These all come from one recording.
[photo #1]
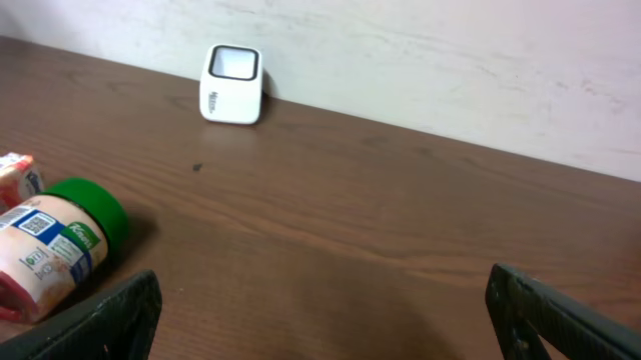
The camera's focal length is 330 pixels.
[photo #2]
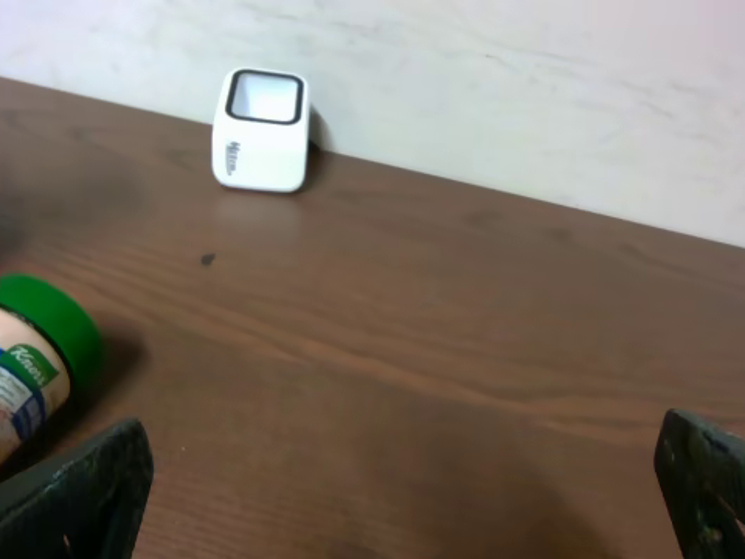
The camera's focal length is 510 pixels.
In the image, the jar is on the left.
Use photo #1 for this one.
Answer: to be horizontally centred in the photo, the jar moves right.
